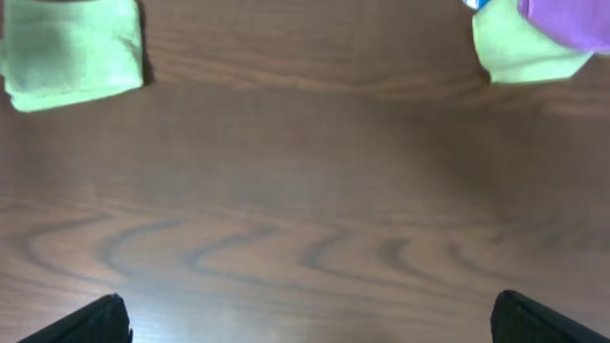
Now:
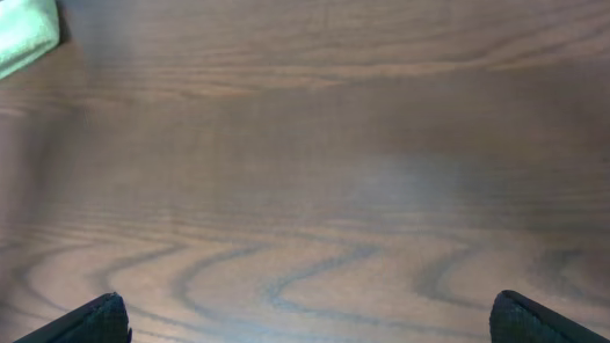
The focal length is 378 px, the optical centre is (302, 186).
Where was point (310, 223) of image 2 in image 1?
[223, 205]
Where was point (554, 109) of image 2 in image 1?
[412, 136]
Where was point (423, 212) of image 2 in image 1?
[312, 204]
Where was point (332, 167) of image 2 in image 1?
[245, 160]
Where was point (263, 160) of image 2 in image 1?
[186, 147]
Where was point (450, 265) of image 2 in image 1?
[326, 245]
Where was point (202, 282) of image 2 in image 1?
[125, 248]
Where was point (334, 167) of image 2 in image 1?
[247, 160]
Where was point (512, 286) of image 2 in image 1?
[365, 262]
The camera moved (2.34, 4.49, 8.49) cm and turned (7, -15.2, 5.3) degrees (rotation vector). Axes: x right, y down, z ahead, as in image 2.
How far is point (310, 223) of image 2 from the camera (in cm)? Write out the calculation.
Match in image 1: (223, 205)
Lens distortion: small
With the camera's turn undone = (223, 205) rotated by (-7, 15.2, -5.3) degrees = (328, 254)
Shift in y = 254 - 223 = 31 px
Pixels from centre = 254 - 186 = 68 px
Depth = (focal length * move down - pixels from centre * move ahead) / shift = (378 * 4.49 - 68 * 8.49) / 31 = (1697.22 - 577.32) / 31 = 1119.9 / 31 = 36.1 cm
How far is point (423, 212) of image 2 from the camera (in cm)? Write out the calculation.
Match in image 1: (312, 204)
Lens distortion: small
With the camera's turn undone = (312, 204) rotated by (-7, 15.2, -5.3) degrees = (420, 247)
Shift in y = 247 - 212 = 35 px
Pixels from centre = 247 - 186 = 61 px
Depth = (focal length * move down - pixels from centre * move ahead) / shift = (378 * 4.49 - 61 * 8.49) / 35 = (1697.22 - 517.89) / 35 = 1179.33 / 35 = 33.7 cm
